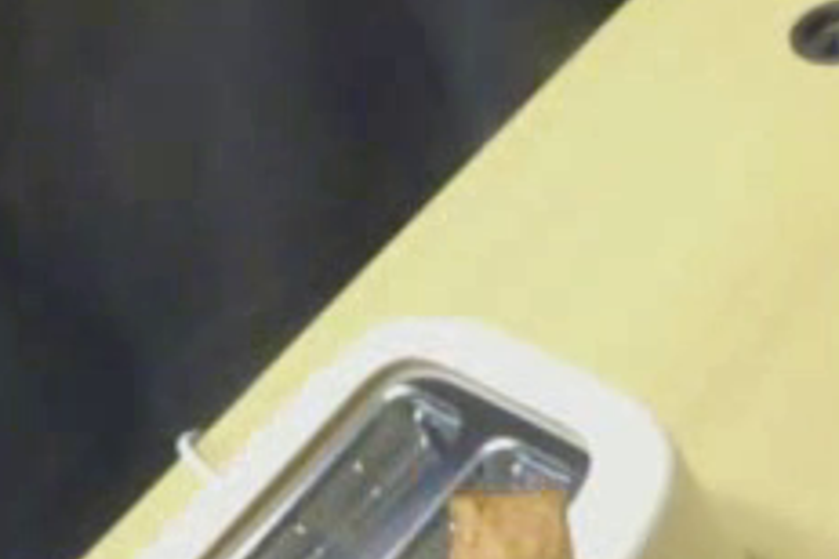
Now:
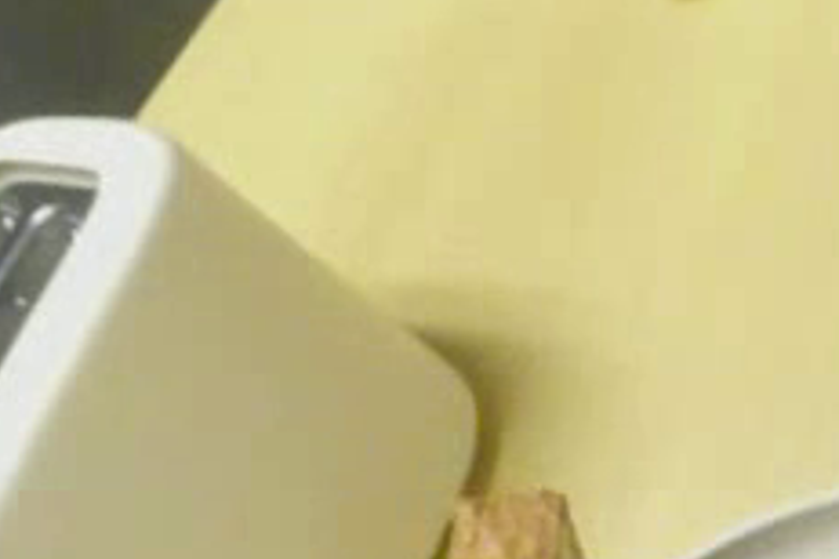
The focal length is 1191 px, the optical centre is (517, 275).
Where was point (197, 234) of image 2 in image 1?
[675, 519]
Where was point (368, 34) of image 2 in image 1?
[699, 202]
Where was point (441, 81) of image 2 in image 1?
[776, 283]
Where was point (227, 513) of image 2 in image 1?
out of view
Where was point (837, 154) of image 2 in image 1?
out of view
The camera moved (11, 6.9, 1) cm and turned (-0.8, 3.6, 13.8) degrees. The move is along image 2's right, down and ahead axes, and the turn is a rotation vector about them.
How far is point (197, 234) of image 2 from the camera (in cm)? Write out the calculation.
Match in image 1: (675, 519)
Lens distortion: too large to triangulate
Estimated depth ≈ 26.8 cm
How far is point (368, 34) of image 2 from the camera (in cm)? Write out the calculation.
Match in image 1: (699, 202)
Lens distortion: too large to triangulate
Estimated depth ≈ 55.7 cm
